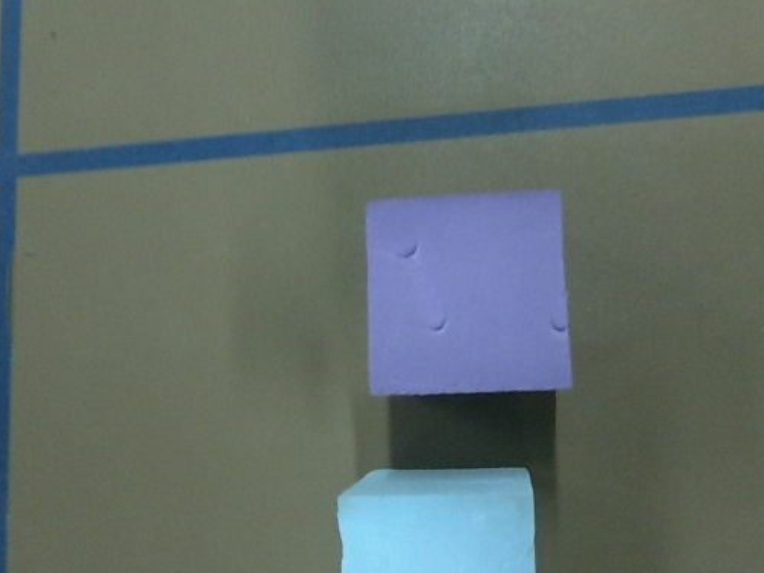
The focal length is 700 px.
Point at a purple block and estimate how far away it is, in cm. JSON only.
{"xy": [468, 291], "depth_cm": 21.3}
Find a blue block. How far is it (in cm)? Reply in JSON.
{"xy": [439, 557], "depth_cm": 20.4}
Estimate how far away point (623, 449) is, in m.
0.259
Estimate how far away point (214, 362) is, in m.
0.282
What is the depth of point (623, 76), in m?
0.277
